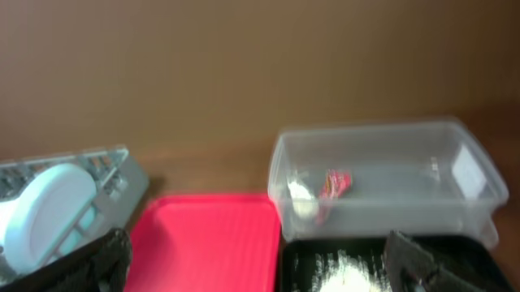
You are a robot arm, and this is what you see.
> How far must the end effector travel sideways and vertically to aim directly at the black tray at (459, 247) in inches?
Right: 11.1 in; down: 8.4 in.
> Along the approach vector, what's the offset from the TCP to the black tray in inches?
8.1 in.
